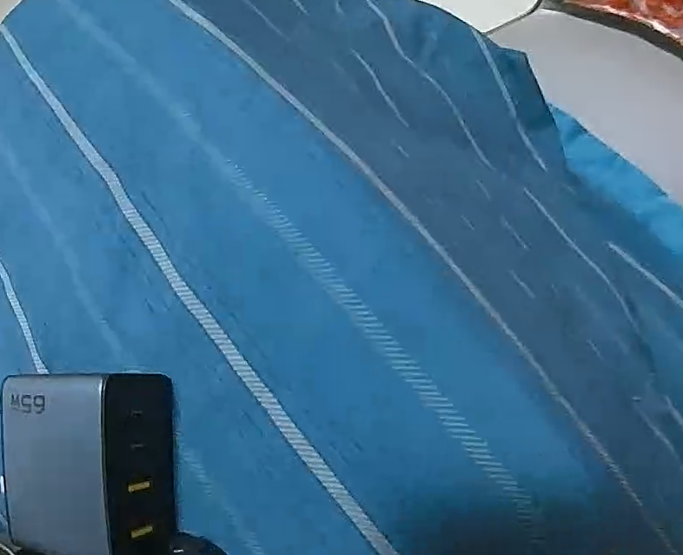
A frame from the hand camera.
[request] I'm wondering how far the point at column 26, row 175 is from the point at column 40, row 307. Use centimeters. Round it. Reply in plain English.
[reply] It's about 7 centimetres.
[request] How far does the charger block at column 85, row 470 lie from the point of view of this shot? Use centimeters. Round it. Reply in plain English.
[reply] 13 centimetres.
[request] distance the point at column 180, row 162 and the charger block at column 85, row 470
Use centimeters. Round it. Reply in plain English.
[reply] It's about 10 centimetres.
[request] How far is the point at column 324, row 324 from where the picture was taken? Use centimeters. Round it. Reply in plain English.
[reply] 15 centimetres or so.
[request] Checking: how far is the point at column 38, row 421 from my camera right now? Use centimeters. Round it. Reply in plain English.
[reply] About 14 centimetres.
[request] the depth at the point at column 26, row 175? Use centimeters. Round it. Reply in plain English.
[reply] About 21 centimetres from the camera.
